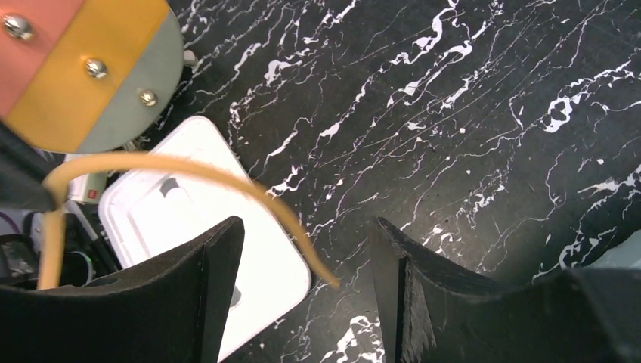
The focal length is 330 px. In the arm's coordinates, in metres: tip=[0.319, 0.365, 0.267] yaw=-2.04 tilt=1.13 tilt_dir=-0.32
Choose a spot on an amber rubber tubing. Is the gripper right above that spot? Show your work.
Amber rubber tubing: at (59, 178)
Spot straight below the gripper: (374, 247)
Offset right in the image ≈ -0.094 m
Offset up in the image ≈ 0.017 m
Image right, in the arm's axes = (cos(yaw), sin(yaw)) = (cos(-2.04), sin(-2.04)) = (-0.452, -0.892)
Image up, in the arm's axes = (-sin(yaw), cos(yaw)) = (0.892, -0.452)
Move = offset right · image right + offset up · image up = -0.094 · (-0.452, -0.892) + 0.017 · (0.892, -0.452) = (0.058, 0.076) m
Target = tip + move = (0.319, 0.365) + (0.058, 0.076) = (0.377, 0.441) m
Length of the move = √(0.058² + 0.076²) = 0.096 m
Lined up (within 0.02 m)? 0.096 ≥ 0.02, so no
